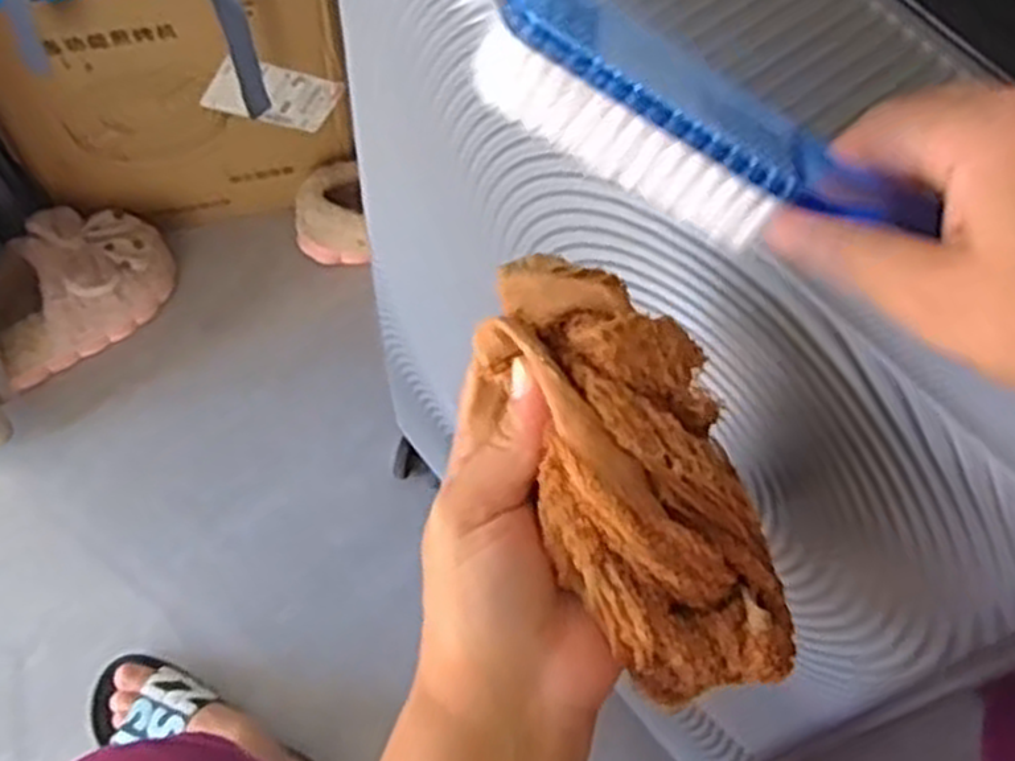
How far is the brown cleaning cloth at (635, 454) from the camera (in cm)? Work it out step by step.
Opposite edges: (533, 255), (696, 699)
True size: about 15.5 cm
Apparent size = sqrt((696 - 533)^2 + (699 - 255)^2) = 473 px
Focal length: about 1060 px
Depth = focal length * true size / apparent size = 1060 * 15.5 / 473 = 34.7 cm
